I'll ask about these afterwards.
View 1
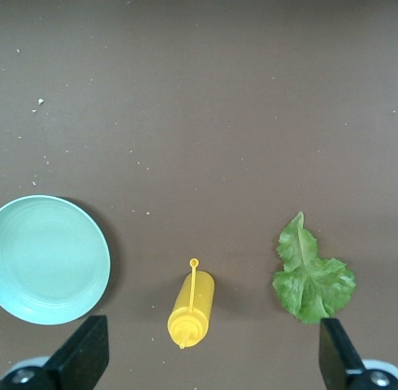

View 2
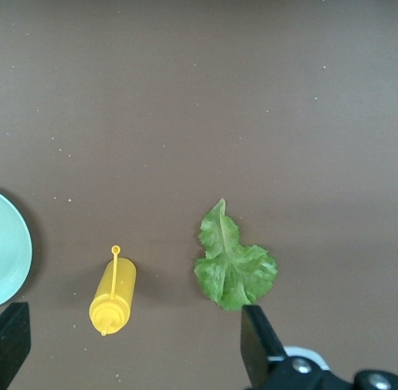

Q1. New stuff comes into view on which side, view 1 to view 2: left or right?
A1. right

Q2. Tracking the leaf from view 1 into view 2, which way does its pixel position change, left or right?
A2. left

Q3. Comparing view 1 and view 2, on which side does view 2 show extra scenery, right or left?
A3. right

